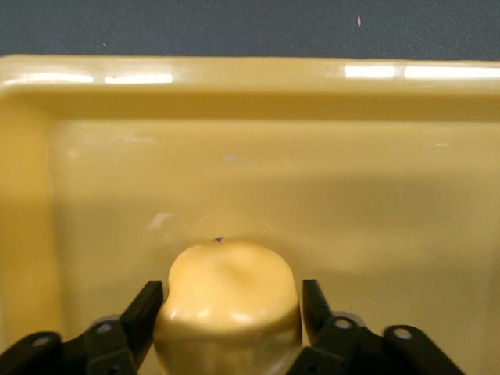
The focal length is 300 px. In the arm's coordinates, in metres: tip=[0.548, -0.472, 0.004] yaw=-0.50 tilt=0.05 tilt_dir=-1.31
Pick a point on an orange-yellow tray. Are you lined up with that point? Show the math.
Orange-yellow tray: at (235, 79)
Going straight down, the gripper lands at: (233, 305)
Offset right in the image ≈ 0.004 m
Offset up in the image ≈ 0.115 m
Image right, in the arm's axes = (cos(yaw), sin(yaw)) = (cos(-0.50), sin(-0.50)) = (0.878, -0.479)
Image up, in the arm's axes = (-sin(yaw), cos(yaw)) = (0.479, 0.878)
Move = offset right · image right + offset up · image up = 0.004 · (0.878, -0.479) + 0.115 · (0.479, 0.878) = (0.059, 0.099) m
Target = tip + move = (0.548, -0.472) + (0.059, 0.099) = (0.607, -0.373) m
Distance to move = √(0.059² + 0.099²) = 0.115 m
Lined up (within 0.02 m)? 0.115 ≥ 0.02, so no
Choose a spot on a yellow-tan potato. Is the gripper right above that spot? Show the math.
Yellow-tan potato: at (226, 297)
Going straight down, the gripper lands at: (233, 305)
Offset right in the image ≈ 0.000 m
Offset up in the image ≈ 0.025 m
Image right, in the arm's axes = (cos(yaw), sin(yaw)) = (cos(-0.50), sin(-0.50)) = (0.878, -0.479)
Image up, in the arm's axes = (-sin(yaw), cos(yaw)) = (0.479, 0.878)
Move = offset right · image right + offset up · image up = 0.000 · (0.878, -0.479) + 0.025 · (0.479, 0.878) = (0.012, 0.022) m
Target = tip + move = (0.548, -0.472) + (0.012, 0.022) = (0.560, -0.450) m
Distance to move = √(0.012² + 0.022²) = 0.025 m
Lined up (within 0.02 m)? 0.025 ≥ 0.02, so no
